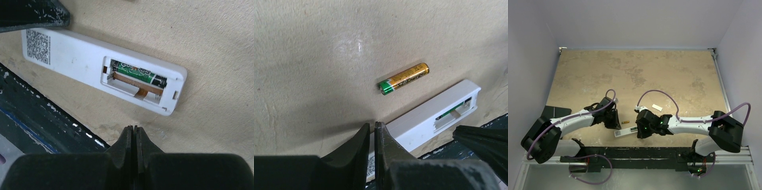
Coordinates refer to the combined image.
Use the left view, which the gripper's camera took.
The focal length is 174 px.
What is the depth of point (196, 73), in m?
0.129
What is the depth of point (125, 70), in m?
0.136
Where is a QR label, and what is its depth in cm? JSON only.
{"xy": [38, 40], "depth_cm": 14.9}
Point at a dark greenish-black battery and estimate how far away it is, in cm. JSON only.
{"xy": [138, 73], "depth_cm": 13.2}
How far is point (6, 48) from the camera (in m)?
0.200
